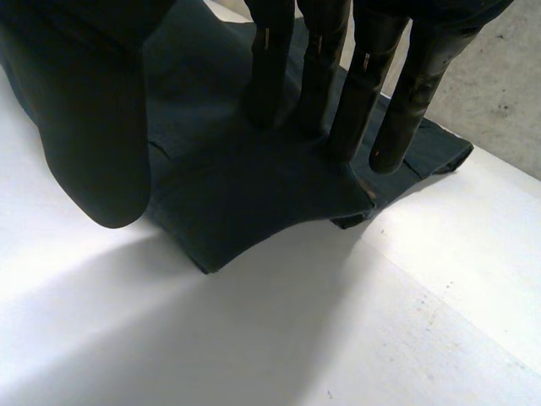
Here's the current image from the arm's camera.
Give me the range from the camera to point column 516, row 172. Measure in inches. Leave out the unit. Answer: 21.9
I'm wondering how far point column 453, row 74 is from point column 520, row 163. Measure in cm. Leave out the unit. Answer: 19.9
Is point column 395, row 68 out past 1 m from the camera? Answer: No
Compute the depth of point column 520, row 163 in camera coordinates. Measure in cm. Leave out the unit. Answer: 58.4
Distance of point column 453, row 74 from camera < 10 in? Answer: No
